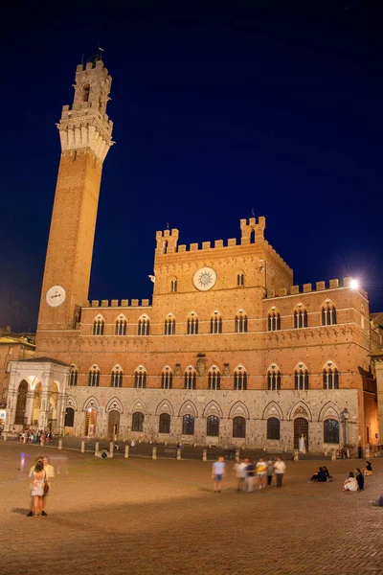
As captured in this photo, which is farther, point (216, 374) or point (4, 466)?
point (216, 374)

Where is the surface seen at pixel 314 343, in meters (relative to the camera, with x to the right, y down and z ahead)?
(9.61, 4.38, 37.28)

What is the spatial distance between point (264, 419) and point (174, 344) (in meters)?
10.5

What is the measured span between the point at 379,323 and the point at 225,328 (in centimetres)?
1997

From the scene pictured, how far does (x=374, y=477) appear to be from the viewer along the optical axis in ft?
73.4

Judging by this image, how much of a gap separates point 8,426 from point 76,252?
692 inches

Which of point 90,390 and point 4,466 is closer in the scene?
point 4,466

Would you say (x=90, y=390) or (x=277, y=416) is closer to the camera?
(x=277, y=416)

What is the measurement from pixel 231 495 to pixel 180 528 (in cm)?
602

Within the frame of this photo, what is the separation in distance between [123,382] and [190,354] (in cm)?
715

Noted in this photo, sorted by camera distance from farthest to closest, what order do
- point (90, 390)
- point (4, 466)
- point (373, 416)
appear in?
point (90, 390)
point (373, 416)
point (4, 466)

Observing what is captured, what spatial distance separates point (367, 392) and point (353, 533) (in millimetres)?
27416

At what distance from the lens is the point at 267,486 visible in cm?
1928

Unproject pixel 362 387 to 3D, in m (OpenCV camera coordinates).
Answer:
(12.69, 7.43, 35.44)

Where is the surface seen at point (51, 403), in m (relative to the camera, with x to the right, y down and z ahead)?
(-13.21, 10.95, 44.94)

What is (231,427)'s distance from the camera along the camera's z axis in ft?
129

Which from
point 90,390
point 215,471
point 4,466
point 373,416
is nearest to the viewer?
point 215,471

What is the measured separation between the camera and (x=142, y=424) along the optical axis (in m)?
43.0

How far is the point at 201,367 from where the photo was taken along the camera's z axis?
41562 mm

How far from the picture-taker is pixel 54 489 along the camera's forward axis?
17062mm

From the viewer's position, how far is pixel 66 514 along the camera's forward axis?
12898 mm

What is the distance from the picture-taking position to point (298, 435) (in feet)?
120

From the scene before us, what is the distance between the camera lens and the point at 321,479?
20.5m
